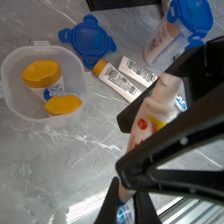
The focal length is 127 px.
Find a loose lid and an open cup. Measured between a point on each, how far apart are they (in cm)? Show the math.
Loose lid: pixel (88, 39), depth ≈ 29.2 cm
Open cup: pixel (3, 78), depth ≈ 12.3 cm
Gap across the image ≈ 12.8 cm
Depth gap = 29.2 − 12.3 = 16.9 cm
Total distance = √(gap across the image² + depth gap²) = √(12.8² + 16.9²) = 21.2 cm
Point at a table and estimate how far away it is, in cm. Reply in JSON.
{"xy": [19, 167], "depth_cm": 21.8}
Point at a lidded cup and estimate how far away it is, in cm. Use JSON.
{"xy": [161, 39], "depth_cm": 27.8}
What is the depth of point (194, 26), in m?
0.218
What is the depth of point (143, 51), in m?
0.350
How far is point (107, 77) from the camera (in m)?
0.278
